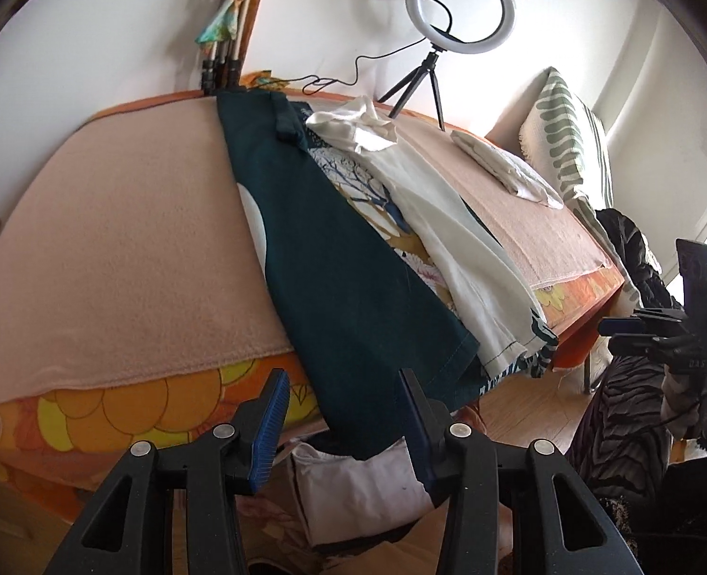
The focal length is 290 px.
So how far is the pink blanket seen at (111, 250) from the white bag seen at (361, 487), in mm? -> 456 millimeters
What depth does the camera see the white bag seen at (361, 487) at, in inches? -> 15.1 inches
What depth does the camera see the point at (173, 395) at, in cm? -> 12.1 centimeters
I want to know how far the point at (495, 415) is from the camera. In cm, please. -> 58.8 centimeters
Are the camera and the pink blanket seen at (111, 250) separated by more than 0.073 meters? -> yes
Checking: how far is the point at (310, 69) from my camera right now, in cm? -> 50.9 centimeters
